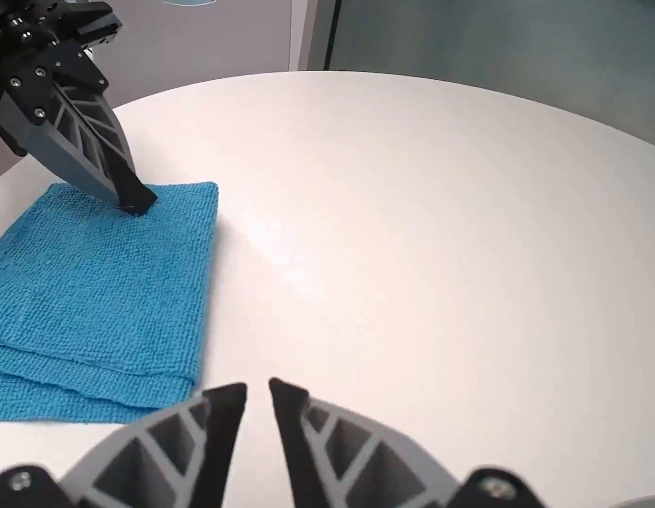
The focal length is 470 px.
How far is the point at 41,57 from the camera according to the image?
20.2cm

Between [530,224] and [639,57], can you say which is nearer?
[530,224]

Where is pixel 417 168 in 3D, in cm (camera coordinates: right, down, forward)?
(8.0, -7.6, 41.5)

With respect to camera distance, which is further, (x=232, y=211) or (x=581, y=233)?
(x=581, y=233)

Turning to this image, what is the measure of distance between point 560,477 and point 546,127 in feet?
1.68

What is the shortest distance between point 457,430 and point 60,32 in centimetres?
28.3

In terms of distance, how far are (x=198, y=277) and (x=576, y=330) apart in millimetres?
218

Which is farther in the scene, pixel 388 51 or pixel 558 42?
pixel 388 51

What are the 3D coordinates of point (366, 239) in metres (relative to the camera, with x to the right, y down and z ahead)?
(0.027, -0.010, 0.308)

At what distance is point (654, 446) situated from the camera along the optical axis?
21.5cm

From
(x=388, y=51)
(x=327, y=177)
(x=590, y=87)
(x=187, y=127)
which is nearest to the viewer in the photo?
(x=327, y=177)

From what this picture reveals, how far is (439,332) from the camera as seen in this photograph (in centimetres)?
25.0

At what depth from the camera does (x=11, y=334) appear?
0.18 m

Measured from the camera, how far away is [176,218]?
0.25 m

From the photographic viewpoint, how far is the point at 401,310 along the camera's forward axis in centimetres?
25.9

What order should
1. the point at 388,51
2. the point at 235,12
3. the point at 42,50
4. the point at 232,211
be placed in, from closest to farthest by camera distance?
1. the point at 42,50
2. the point at 232,211
3. the point at 235,12
4. the point at 388,51

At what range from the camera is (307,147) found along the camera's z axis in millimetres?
408

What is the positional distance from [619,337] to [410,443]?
249 mm

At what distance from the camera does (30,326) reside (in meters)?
0.18

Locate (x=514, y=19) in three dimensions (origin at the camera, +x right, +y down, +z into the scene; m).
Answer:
(0.364, -0.447, 0.881)

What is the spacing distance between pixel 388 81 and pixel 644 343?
458 mm

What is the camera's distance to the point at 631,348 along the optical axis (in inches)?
10.71

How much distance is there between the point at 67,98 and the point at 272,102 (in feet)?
0.97
